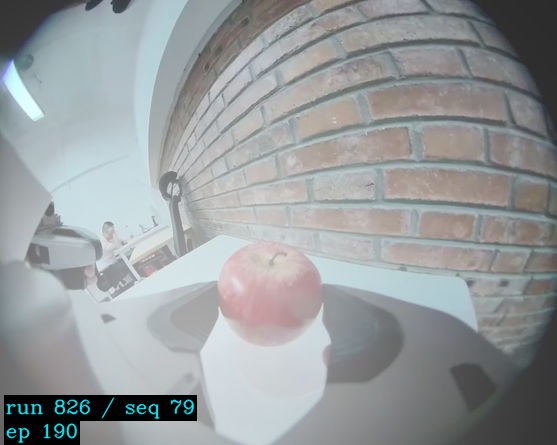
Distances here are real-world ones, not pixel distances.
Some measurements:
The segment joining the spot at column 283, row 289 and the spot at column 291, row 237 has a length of 27.8 cm.
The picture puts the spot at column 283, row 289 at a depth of 6.4 cm.
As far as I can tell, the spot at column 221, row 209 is 52.5 cm from the camera.
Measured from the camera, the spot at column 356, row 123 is 15.4 cm away.
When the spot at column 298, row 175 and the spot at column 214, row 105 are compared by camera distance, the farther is the spot at column 214, row 105.
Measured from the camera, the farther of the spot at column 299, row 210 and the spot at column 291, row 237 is the spot at column 291, row 237.
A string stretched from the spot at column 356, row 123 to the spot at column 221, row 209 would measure 52.3 cm.
